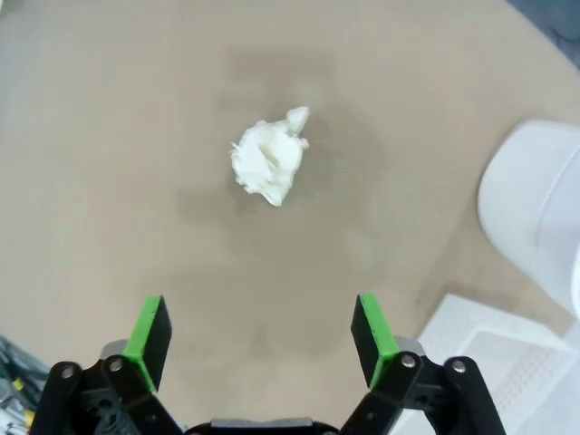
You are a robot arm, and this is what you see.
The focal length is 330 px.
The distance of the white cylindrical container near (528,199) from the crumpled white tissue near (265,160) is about twenty centimetres.
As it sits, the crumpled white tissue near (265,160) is three centimetres tall.
